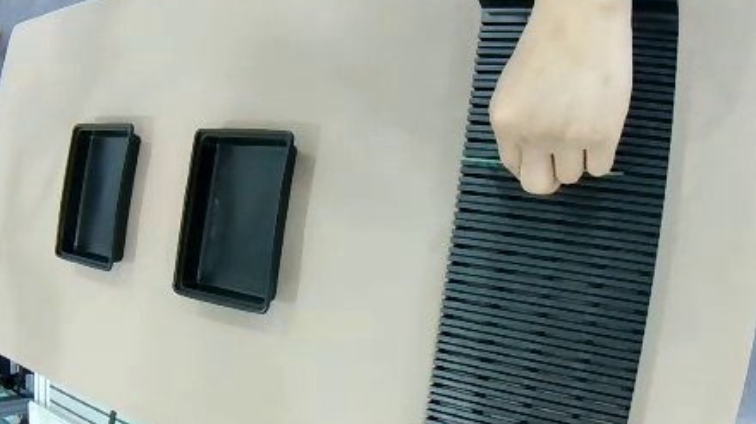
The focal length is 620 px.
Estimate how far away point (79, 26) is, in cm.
79.2
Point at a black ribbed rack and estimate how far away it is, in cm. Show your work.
Pixel: (550, 273)
Edge pixels: (454, 231), (655, 259)
Span in pixels = √((655 - 454)² + (259 - 231)²) = 203 px
Actual span ≈ 17.6 cm
Depth = focal length × actual span / span in pixels = 620 × 17.6 / 203 = 53.8 cm
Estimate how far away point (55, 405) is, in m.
1.024
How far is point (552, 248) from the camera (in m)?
0.508
